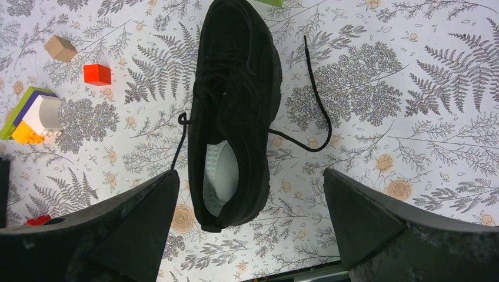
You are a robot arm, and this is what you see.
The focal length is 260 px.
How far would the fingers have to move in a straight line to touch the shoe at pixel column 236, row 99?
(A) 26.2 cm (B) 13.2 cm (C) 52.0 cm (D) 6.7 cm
(B)
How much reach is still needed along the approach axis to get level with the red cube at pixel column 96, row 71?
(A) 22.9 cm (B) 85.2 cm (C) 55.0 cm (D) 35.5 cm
(A)
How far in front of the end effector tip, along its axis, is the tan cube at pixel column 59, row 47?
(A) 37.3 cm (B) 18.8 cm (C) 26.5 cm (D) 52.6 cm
(C)
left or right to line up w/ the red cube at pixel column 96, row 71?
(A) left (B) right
(A)
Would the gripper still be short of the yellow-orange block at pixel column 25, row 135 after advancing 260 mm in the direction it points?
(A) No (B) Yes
(A)
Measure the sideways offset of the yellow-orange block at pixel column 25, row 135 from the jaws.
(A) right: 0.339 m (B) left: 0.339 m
(B)
